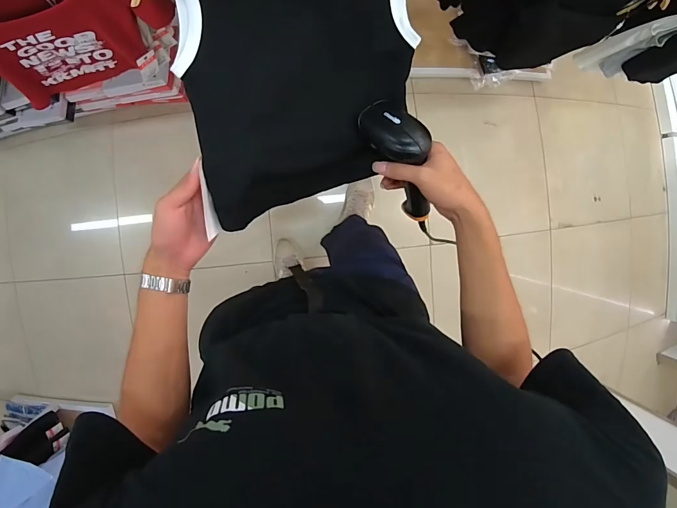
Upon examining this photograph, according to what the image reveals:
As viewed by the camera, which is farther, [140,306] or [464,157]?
[464,157]

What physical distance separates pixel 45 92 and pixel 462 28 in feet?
3.000

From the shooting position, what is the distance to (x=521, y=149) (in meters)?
1.417

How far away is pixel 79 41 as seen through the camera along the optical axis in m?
0.513

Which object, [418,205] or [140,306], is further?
[418,205]

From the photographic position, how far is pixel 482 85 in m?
1.335

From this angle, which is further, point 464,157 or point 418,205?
point 464,157

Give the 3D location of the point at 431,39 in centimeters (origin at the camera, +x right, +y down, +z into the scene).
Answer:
(35.1, -77.8, 126.6)

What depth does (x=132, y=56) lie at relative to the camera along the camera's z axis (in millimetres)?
625

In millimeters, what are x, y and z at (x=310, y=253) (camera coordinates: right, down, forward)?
(-94, -2, 1347)

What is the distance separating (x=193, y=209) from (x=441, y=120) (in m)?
1.203

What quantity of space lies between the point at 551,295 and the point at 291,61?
1470mm

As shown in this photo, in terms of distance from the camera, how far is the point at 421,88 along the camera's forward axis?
4.419ft

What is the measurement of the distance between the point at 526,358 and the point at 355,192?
956mm

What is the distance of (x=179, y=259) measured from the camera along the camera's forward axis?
0.421 m

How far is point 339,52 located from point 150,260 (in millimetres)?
337

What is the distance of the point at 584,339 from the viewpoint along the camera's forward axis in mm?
1491

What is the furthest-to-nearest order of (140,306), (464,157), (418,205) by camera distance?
(464,157) > (418,205) > (140,306)

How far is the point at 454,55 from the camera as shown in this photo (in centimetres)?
127.3

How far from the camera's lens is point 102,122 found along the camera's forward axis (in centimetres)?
122.1

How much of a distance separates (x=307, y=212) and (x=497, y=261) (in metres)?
0.961

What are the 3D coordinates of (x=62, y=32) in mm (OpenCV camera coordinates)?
(-466, -369, 464)

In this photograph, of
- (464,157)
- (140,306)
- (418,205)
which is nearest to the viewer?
(140,306)
